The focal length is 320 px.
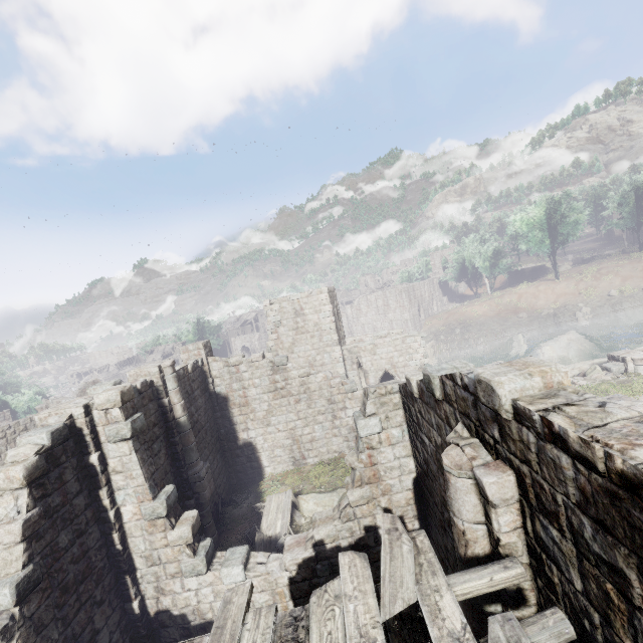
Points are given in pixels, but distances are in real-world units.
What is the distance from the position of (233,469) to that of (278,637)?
53.9 ft

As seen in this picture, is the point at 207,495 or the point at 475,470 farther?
the point at 207,495

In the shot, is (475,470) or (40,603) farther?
(40,603)

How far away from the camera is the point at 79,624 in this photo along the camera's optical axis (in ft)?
24.6

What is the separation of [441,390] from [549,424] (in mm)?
2665

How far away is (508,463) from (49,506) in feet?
31.4

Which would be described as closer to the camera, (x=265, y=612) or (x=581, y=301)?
(x=265, y=612)

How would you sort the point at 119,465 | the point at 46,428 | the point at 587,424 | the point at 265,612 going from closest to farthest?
the point at 587,424
the point at 265,612
the point at 46,428
the point at 119,465

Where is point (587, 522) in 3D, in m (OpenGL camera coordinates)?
(2.20, -1.66, -2.66)

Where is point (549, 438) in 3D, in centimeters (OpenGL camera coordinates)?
(206, -106, -291)

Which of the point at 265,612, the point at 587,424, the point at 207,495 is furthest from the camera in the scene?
the point at 207,495

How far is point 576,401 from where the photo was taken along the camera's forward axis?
9.98 ft

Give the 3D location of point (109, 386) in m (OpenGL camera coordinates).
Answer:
(-6.72, -2.05, -10.17)

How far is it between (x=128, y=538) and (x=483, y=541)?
9.70 meters

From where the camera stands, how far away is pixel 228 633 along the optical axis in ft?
11.9

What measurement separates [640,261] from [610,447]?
2256 inches

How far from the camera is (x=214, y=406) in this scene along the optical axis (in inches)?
709

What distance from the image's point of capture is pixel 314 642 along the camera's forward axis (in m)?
3.25

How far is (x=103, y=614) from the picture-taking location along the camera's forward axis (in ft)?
26.9

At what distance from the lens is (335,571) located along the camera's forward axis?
367 inches

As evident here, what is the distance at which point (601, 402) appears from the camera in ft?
9.60

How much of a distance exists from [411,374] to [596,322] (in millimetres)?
43035

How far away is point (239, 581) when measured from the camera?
9203 mm
